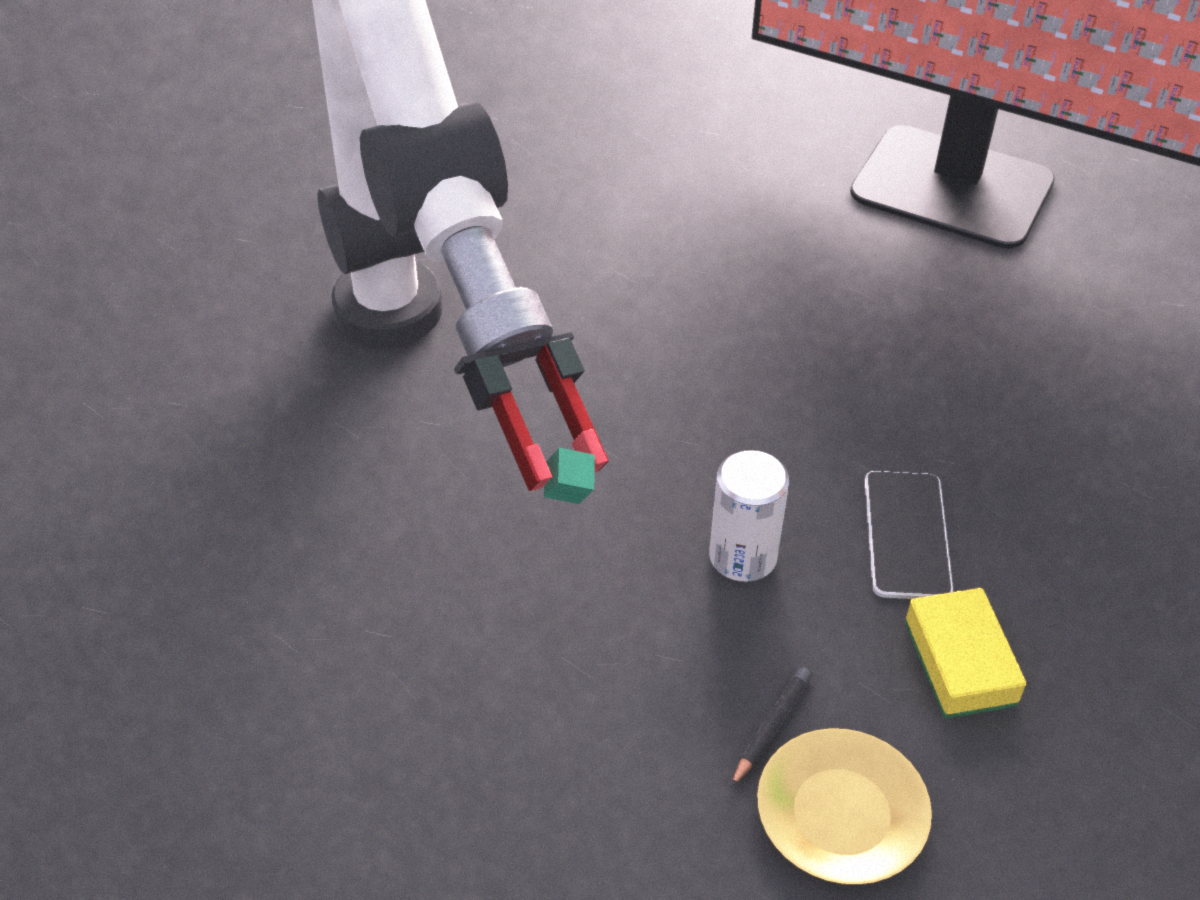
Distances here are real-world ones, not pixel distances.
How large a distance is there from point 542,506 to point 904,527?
35.9 centimetres

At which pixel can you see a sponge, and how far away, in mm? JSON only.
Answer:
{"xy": [964, 653], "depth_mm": 1339}

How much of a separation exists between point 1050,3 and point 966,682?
2.537 ft

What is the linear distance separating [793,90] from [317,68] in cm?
63.8

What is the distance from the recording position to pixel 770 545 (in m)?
1.40

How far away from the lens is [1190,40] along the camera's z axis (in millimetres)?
1580

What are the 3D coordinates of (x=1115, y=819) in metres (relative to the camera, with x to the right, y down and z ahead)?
(0.438, 0.314, 1.270)

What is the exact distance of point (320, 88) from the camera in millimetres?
1980

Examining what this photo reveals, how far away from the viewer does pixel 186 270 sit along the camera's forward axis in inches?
68.23

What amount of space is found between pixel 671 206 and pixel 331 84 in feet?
1.72

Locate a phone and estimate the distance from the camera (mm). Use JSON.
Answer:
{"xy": [907, 535], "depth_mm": 1466}

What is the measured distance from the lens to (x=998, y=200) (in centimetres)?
181.7

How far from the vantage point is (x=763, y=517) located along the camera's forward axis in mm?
1362

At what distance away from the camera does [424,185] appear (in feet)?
4.04

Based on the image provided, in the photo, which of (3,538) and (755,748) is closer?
(755,748)

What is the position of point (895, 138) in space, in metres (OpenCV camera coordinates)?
(0.375, -0.396, 1.900)

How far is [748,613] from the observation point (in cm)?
141.1

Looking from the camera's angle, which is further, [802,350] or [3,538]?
[802,350]

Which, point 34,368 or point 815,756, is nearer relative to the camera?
point 815,756
